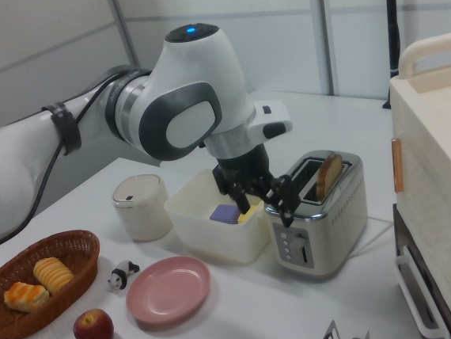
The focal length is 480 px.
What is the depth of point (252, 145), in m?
0.68
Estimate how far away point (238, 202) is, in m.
0.82
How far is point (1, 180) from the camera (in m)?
0.47
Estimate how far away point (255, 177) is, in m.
0.71
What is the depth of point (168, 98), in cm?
56.9
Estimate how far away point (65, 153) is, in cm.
62.6
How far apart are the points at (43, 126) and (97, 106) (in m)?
0.08
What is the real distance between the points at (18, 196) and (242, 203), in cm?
41.0
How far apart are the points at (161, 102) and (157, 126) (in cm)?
2.9
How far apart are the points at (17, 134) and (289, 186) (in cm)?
37.7
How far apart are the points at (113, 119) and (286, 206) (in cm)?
28.6
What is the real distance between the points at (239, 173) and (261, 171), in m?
0.04
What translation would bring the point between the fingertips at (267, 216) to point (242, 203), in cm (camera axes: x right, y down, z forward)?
-4.2, -2.1, 1.2
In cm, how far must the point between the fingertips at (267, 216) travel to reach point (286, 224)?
5.0
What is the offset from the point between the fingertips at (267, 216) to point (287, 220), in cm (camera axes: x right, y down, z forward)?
3.1, 0.3, -4.5
